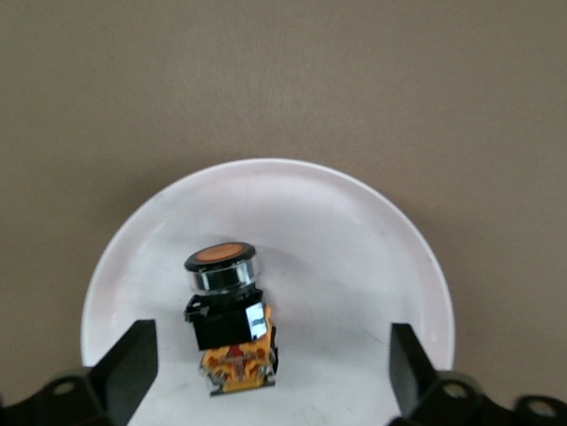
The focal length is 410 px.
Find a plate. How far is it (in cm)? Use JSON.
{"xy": [349, 268], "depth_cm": 21.3}
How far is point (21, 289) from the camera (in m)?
0.215
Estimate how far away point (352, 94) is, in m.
0.211
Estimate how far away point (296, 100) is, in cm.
21.1
